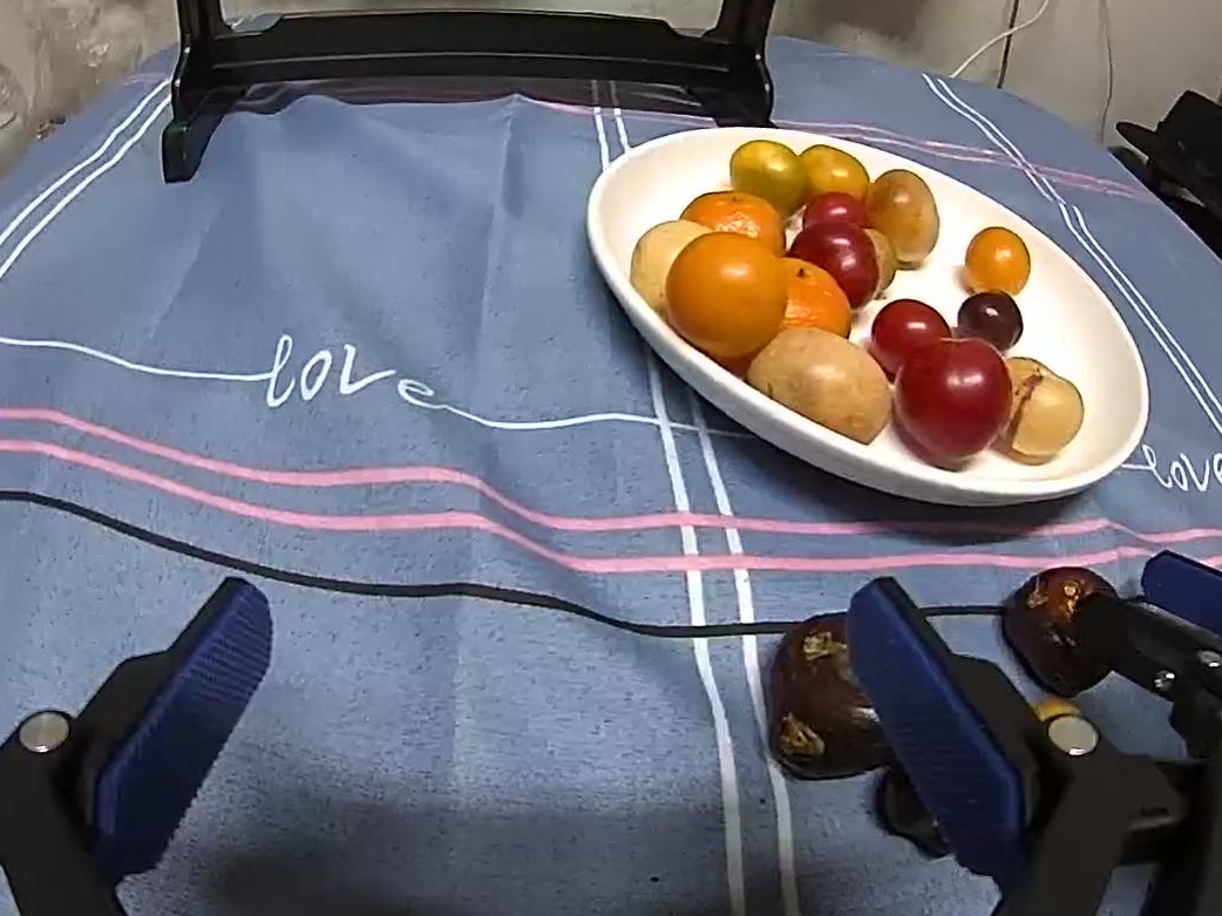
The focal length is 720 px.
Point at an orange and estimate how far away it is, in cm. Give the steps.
Location: (728, 291)
Edges: (675, 259), (778, 328)
Span in the image = sqrt((778 - 675)^2 + (328 - 259)^2) = 124 px
Real span ≈ 3.7 cm
Depth = focal length * real span / span in the image = 720 * 3.7 / 124 = 21.5 cm
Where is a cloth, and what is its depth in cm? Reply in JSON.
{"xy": [494, 874], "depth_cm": 13.1}
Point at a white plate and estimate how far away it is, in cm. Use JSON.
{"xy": [1073, 328], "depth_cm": 28.1}
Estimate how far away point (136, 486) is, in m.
0.190
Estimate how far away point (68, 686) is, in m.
0.142
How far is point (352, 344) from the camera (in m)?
0.238
